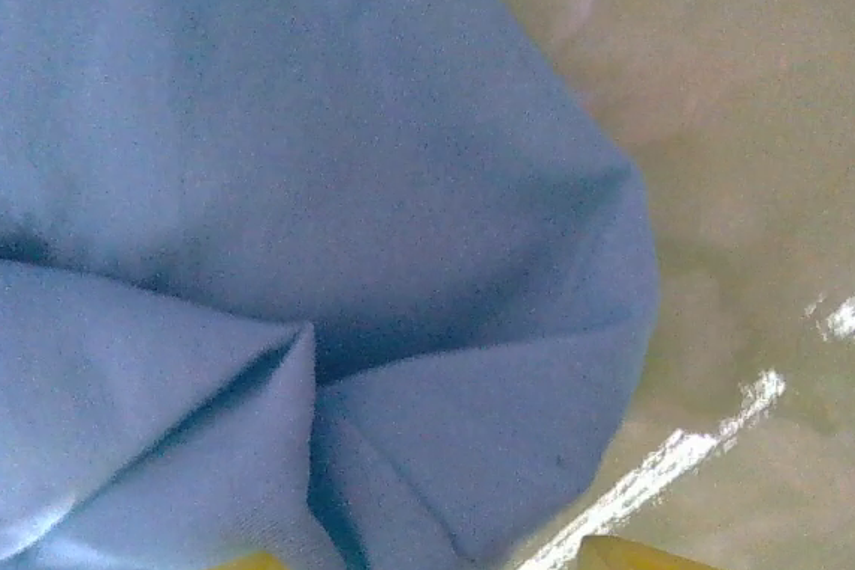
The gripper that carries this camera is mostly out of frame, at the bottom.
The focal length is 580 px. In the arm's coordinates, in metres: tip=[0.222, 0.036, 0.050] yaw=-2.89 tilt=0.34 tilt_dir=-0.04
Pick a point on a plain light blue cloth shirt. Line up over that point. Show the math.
Plain light blue cloth shirt: pixel (305, 262)
Spot straight below the gripper: (452, 558)
Offset right in the picture ≈ -0.038 m
Offset up in the picture ≈ 0.042 m
Picture right, in the arm's axes = (cos(yaw), sin(yaw)) = (cos(-2.89), sin(-2.89)) = (-0.969, -0.249)
Picture up, in the arm's axes = (-sin(yaw), cos(yaw)) = (0.249, -0.969)
Move = offset right · picture right + offset up · picture up = -0.038 · (-0.969, -0.249) + 0.042 · (0.249, -0.969) = (0.047, -0.031) m
New position = tip + move = (0.222, 0.036) + (0.047, -0.031) = (0.269, 0.005) m
Distance to move = √(0.047² + (-0.031)²) = 0.056 m
Lined up already (within 0.02 m)? 0.056 ≥ 0.02, so no
